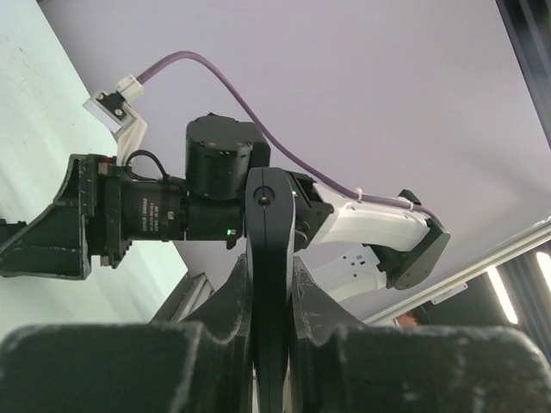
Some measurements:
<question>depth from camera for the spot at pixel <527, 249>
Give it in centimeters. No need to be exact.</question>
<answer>I'd say 85 centimeters.</answer>
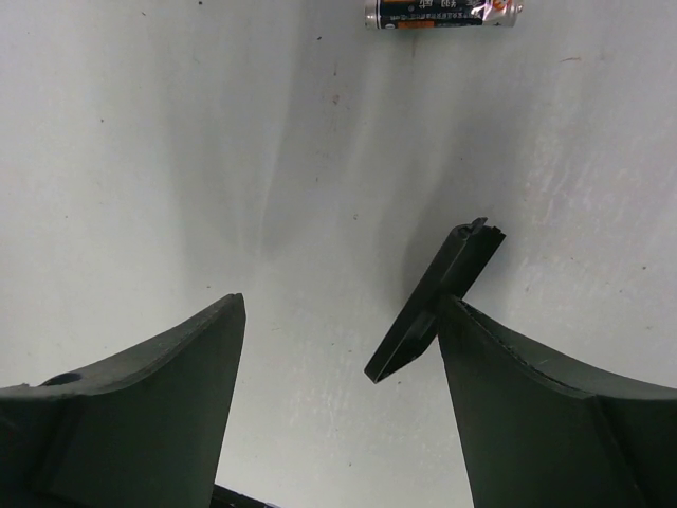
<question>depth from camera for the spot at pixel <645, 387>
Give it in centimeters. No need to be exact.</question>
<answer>I'd say 7 centimeters.</answer>
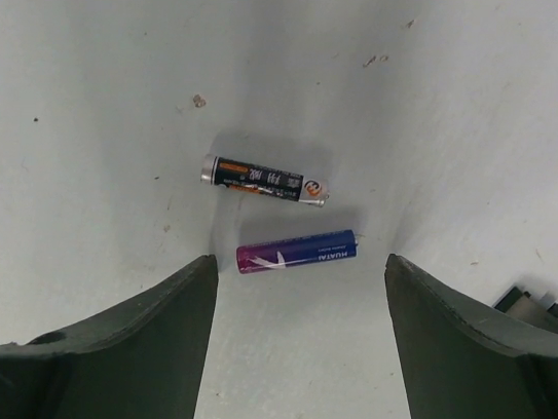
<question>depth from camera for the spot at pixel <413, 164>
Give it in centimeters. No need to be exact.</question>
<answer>I'd say 14 centimeters.</answer>
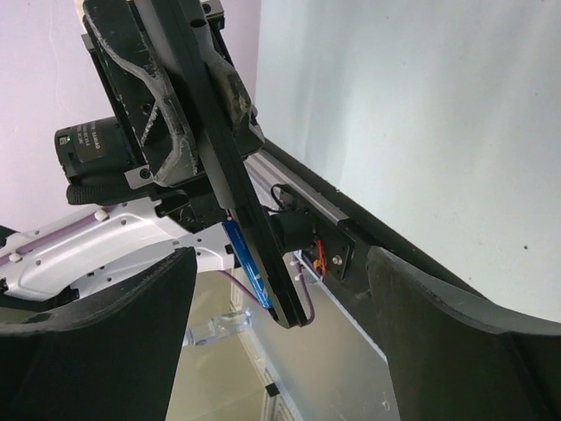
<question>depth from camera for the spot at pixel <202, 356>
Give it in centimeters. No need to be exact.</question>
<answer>I'd say 94 centimeters.</answer>
